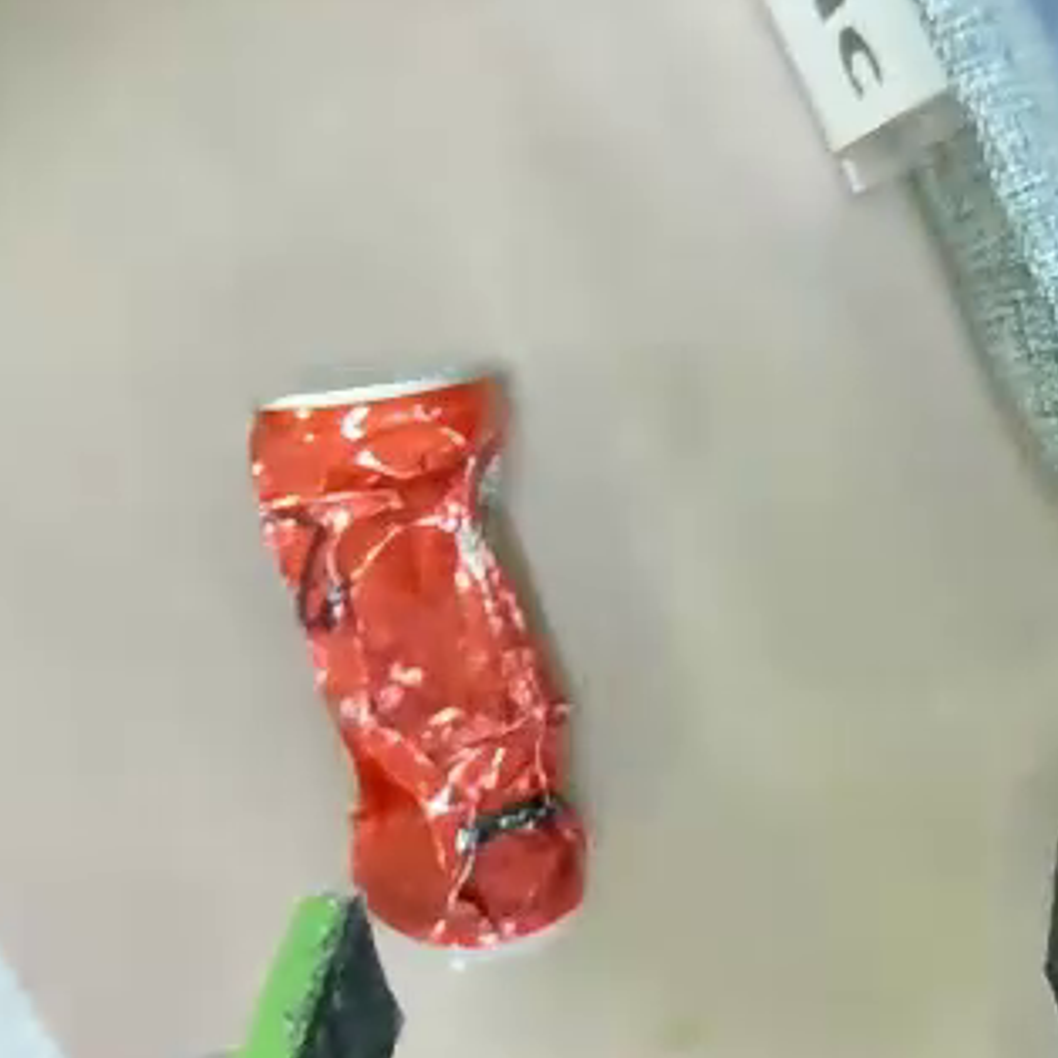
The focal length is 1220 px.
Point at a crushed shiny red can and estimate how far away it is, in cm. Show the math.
Position in the image: (419, 655)
Edges: (317, 687), (545, 642)
Span in the image = sqrt((545 - 317)**2 + (687 - 642)**2) = 232 px
Physical span ~ 4.8 cm
Depth = focal length * physical span / span in the image = 1220 * 4.8 / 232 = 25.2 cm
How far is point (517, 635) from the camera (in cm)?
24.9
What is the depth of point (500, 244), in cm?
26.1
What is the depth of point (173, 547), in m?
0.286
